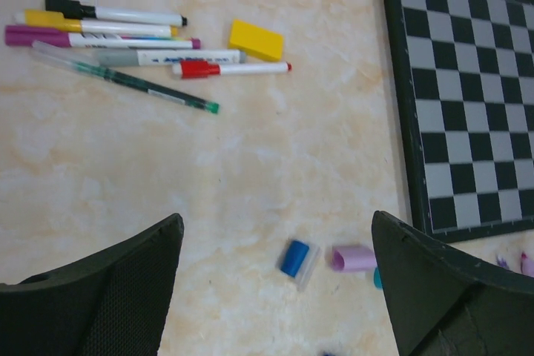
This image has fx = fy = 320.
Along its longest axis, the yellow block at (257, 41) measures 49 millimetres.
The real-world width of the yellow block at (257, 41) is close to 28 millimetres.
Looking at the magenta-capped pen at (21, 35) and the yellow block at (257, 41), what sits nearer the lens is the magenta-capped pen.
